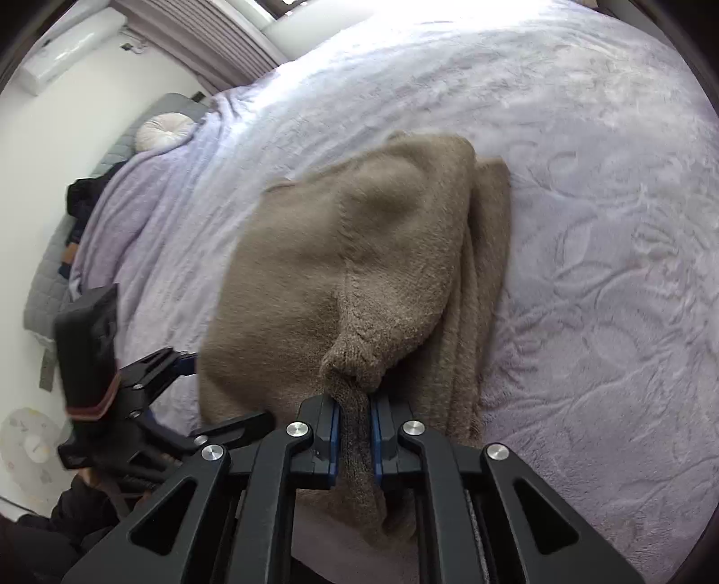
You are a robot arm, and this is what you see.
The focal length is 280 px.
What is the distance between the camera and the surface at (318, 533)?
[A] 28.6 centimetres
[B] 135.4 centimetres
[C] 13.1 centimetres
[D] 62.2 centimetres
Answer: [C] 13.1 centimetres
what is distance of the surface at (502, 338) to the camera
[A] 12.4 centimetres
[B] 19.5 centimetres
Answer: [A] 12.4 centimetres
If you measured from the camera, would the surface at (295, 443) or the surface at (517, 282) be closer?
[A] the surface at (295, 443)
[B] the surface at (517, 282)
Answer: [A] the surface at (295, 443)
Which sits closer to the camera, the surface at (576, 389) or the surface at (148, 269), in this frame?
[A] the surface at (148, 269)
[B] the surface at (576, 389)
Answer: [B] the surface at (576, 389)
